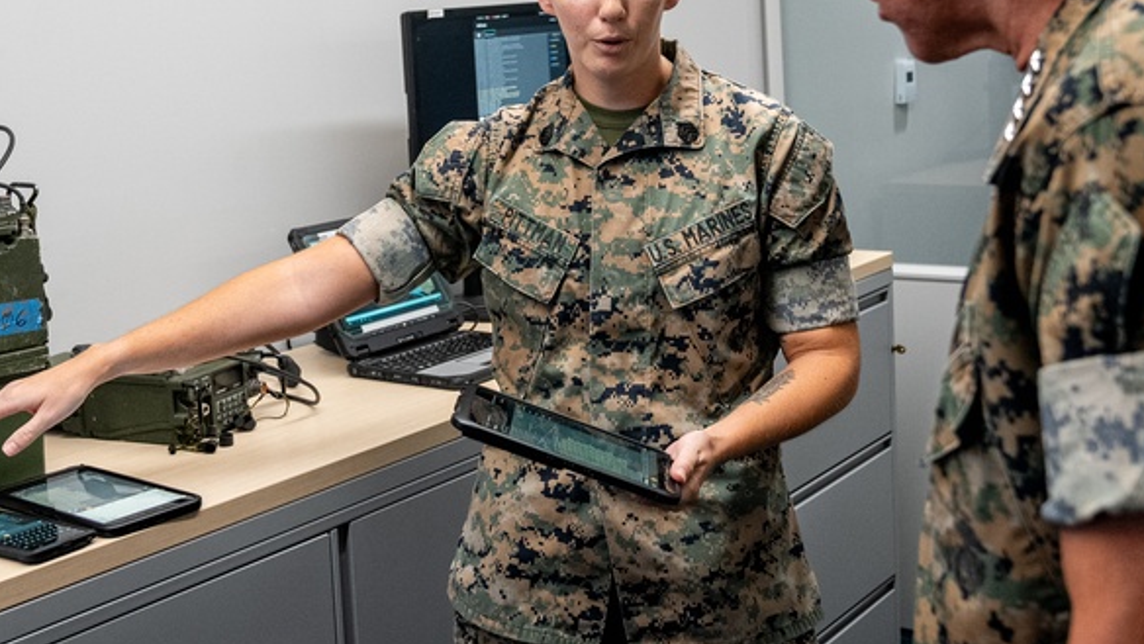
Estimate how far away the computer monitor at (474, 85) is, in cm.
271.9
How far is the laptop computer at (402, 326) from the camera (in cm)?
244.7
